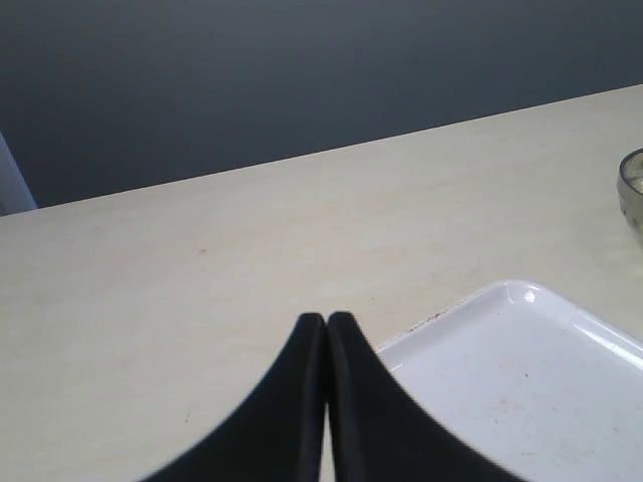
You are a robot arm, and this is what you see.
### Is the white tray near column 521, row 382 more than 100 mm from where the picture was taken?
A. No
B. Yes
B

### Is the spot at column 456, row 80 further back in the scene than the spot at column 537, row 316?
A. No
B. Yes
B

### Estimate how far from the lens the spot at column 39, row 307 is.
A. 265 mm
B. 474 mm
B

### Compute the depth difference, the spot at column 96, row 53 minus the spot at column 473, row 198.
A. 255 mm
B. 554 mm
A

### If I'm looking through this camera, how far away is the spot at column 206, row 51?
A. 822 mm
B. 170 mm
C. 374 mm
D. 1808 mm
A

### What's the as-the-crow-flies distance from the white tray near column 521, row 382 to the spot at column 537, row 316?
A. 41 mm
B. 66 mm
C. 106 mm
B

